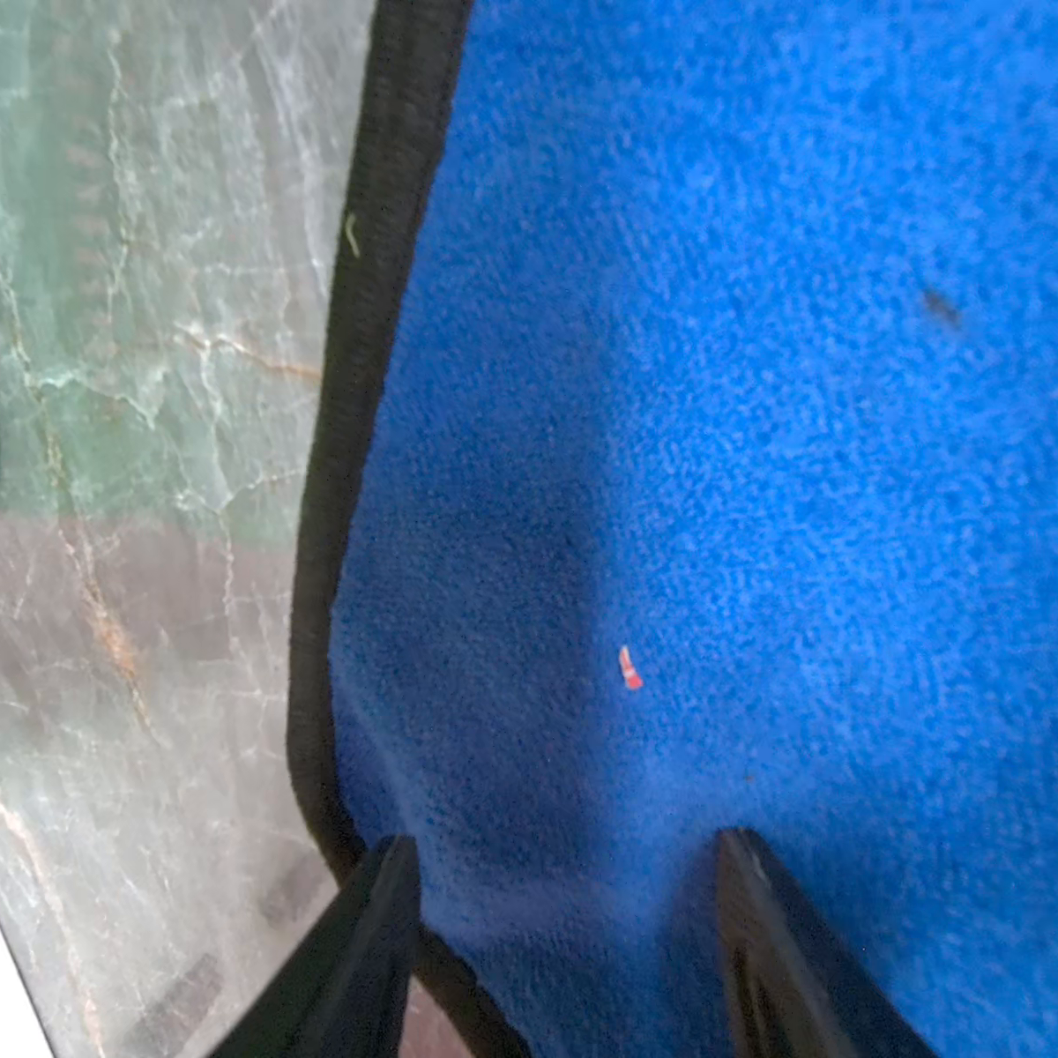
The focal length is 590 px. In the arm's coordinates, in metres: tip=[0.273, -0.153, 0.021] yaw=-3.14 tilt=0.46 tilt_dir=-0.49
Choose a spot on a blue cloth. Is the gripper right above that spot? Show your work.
Blue cloth: at (905, 380)
Spot straight below the gripper: (590, 819)
Gap right in the image ≈ 0.040 m
Gap up in the image ≈ 0.071 m
Image right, in the arm's axes = (cos(yaw), sin(yaw)) = (cos(-3.14), sin(-3.14)) = (-1.000, -0.002)
Image up, in the arm's axes = (-sin(yaw), cos(yaw)) = (0.002, -1.000)
Move = gap right × image right + gap up × image up = 0.040 × (-1.000, -0.002) + 0.071 × (0.002, -1.000) = (-0.040, -0.071) m
New position = tip + move = (0.273, -0.153) + (-0.040, -0.071) = (0.233, -0.224) m
Length of the move = √((-0.040)² + (-0.071)²) = 0.081 m
Lined up (within 0.02 m)? 0.081 ≥ 0.02, so no
